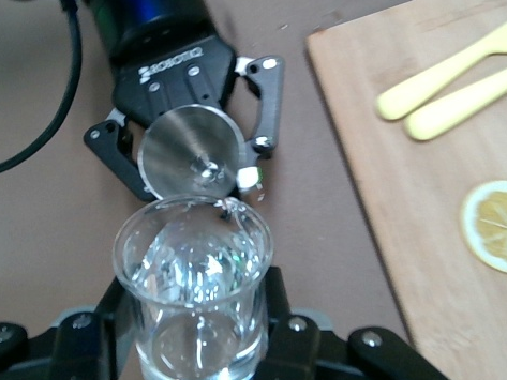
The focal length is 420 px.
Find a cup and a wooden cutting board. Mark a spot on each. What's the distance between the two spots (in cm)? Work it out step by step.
Cup: at (192, 256), depth ≈ 14.9 cm
Wooden cutting board: at (492, 328), depth ≈ 25.3 cm
Gap across the image ≈ 19.0 cm
Depth gap = 25.3 - 14.9 = 10.4 cm
Straight-line distance = sqrt(gap across the image^2 + depth gap^2) = sqrt(19.0^2 + 10.4^2) = 21.7 cm
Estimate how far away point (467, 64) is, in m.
0.298
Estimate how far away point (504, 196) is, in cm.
27.1
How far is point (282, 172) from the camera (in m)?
0.325
